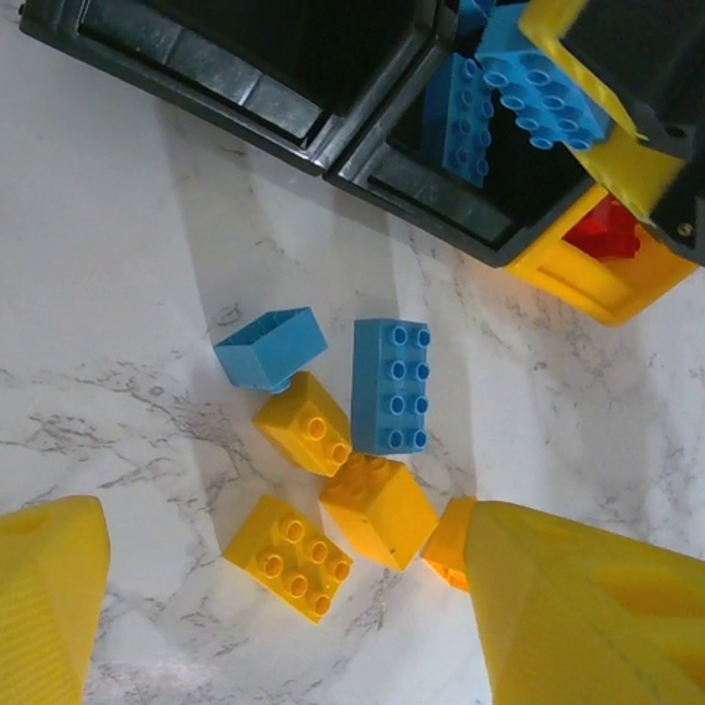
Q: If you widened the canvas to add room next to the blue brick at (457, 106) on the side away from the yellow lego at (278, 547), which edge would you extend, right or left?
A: Right
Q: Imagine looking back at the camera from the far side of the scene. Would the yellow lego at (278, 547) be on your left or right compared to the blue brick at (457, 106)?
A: Right
